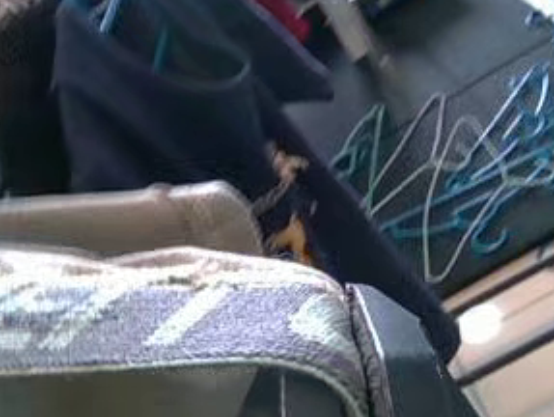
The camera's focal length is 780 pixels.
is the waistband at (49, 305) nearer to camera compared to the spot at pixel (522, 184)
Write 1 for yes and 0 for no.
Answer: 1
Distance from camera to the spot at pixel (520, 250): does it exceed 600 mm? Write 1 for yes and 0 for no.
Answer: 1
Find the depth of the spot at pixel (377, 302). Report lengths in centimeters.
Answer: 9.6 cm.
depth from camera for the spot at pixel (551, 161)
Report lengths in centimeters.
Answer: It's 128.7 cm away.
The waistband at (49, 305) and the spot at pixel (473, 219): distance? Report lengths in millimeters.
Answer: Approximately 1243 mm.
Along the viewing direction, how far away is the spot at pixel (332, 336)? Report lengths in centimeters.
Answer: Close to 8.7 cm.
